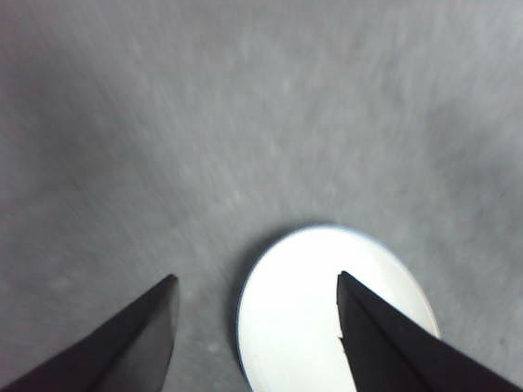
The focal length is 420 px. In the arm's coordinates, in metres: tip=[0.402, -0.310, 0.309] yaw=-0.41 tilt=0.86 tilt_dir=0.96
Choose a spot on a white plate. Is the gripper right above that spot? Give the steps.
White plate: at (294, 362)
Going straight down, the gripper lands at: (187, 366)
Error right in the picture ≈ 0.097 m
Error up in the picture ≈ 0.004 m
Picture right, in the arm's axes = (cos(yaw), sin(yaw)) = (cos(-0.41), sin(-0.41)) = (0.917, -0.399)
Picture up, in the arm's axes = (-sin(yaw), cos(yaw)) = (0.399, 0.917)
Move = error right × picture right + error up × picture up = 0.097 × (0.917, -0.399) + 0.004 × (0.399, 0.917) = (0.091, -0.035) m
Goal = tip + move = (0.402, -0.310) + (0.091, -0.035) = (0.493, -0.345) m
Length of the move = √(0.091² + (-0.035)²) = 0.097 m
Lined up (within 0.02 m)? 0.097 ≥ 0.02, so no
